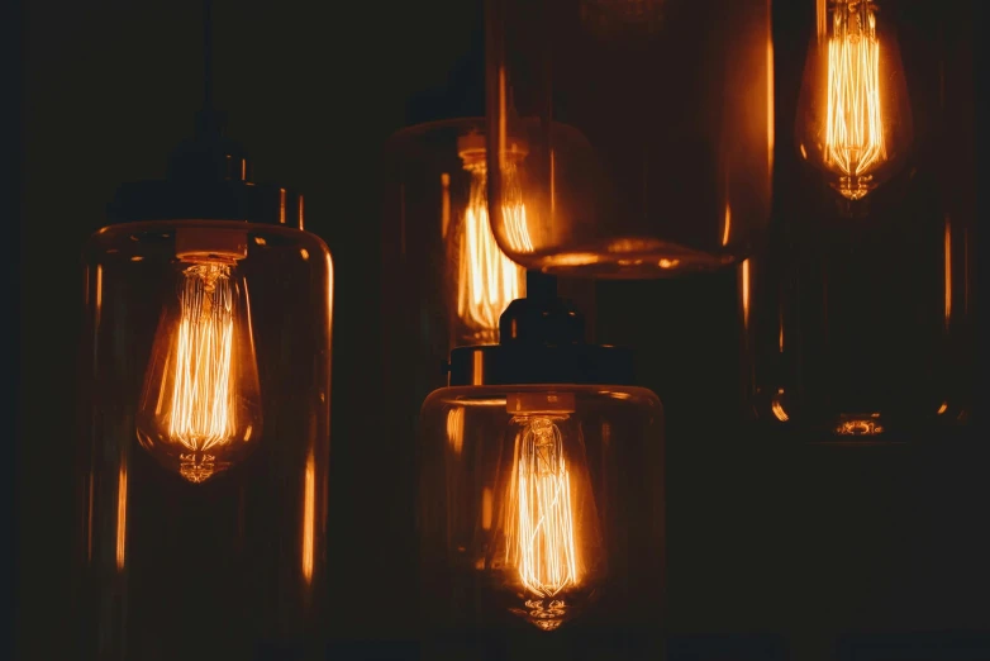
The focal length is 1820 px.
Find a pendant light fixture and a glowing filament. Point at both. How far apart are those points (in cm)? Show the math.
Pendant light fixture: pixel (539, 481), depth ≈ 94.1 cm
Glowing filament: pixel (204, 361), depth ≈ 92.3 cm
Offset across the image ≈ 18.1 cm
Depth offset = 94.1 - 92.3 = 1.8 cm
Distance = √(offset across the image² + depth offset²) = √(18.1² + 1.8²) = 18.2 cm
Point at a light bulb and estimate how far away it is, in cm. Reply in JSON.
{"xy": [201, 362], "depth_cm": 92.1}
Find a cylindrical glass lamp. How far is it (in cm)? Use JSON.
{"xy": [203, 421], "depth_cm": 90.6}
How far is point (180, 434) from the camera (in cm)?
90.4
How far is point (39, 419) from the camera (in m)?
1.164
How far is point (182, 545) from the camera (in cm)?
100.2
